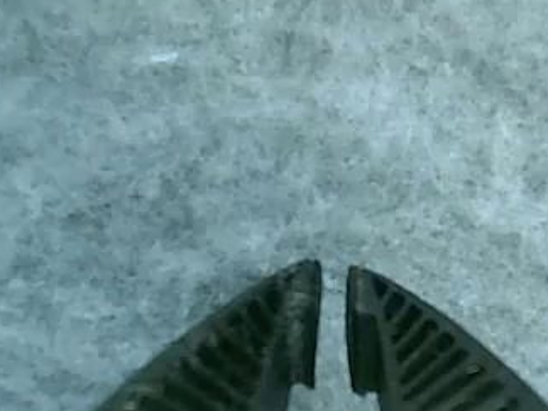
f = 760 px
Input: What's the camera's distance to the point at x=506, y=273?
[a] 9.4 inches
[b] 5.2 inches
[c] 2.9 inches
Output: b
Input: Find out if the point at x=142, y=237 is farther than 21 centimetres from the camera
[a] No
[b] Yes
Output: a
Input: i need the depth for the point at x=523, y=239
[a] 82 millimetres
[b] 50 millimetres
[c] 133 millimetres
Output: c
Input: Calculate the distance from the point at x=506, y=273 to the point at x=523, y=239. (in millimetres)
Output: 7 millimetres
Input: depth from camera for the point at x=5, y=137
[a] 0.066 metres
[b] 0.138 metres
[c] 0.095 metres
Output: b
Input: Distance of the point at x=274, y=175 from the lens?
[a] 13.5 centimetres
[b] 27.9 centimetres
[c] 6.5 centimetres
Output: a
